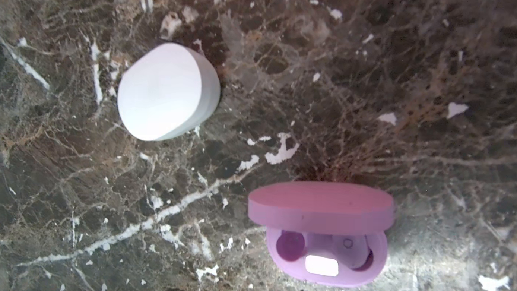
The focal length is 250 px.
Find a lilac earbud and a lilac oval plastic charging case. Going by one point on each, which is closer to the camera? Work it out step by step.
Lilac earbud: at (351, 249), depth ≈ 11.3 cm
Lilac oval plastic charging case: at (326, 221), depth ≈ 8.6 cm
Depths: 8.6 < 11.3
Answer: lilac oval plastic charging case
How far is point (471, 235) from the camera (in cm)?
11.8
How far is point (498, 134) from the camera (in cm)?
11.0
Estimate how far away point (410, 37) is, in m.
0.12
